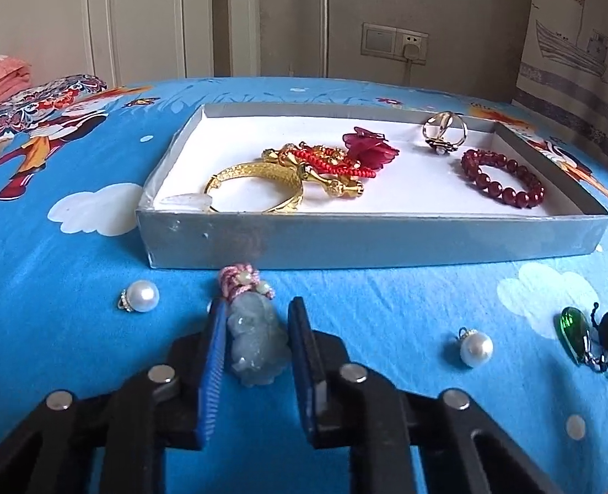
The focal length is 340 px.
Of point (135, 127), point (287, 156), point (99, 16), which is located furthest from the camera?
point (99, 16)

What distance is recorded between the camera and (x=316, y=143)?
0.864ft

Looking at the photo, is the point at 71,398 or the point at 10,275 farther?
the point at 10,275

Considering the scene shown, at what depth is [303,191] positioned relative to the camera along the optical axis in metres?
0.209

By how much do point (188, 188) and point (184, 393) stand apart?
14.7 cm

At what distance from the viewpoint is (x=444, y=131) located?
28.3 cm

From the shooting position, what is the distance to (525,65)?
1.754ft

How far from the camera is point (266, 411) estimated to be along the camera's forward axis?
103 mm

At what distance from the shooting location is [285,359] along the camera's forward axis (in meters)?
0.108

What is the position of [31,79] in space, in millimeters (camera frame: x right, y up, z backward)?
(-926, 577, -785)

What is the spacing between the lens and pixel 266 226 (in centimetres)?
13.7

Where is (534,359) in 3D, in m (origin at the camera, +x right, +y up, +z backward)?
(0.104, -0.050, -0.120)

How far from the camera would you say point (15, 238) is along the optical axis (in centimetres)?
15.5

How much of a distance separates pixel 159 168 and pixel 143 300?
7.3 centimetres

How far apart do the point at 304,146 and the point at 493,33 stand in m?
0.825

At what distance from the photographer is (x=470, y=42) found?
69.8 centimetres

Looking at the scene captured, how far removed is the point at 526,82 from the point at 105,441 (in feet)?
2.653

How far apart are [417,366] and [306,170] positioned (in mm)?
123

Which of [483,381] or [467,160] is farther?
[467,160]

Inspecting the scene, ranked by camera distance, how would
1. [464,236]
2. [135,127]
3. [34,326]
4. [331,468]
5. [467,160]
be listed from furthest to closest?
[135,127], [467,160], [464,236], [34,326], [331,468]

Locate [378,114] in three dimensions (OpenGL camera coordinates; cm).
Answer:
(6.9, 11.5, -28.0)

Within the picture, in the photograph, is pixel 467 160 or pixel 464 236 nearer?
pixel 464 236

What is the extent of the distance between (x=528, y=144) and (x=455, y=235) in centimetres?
18.6
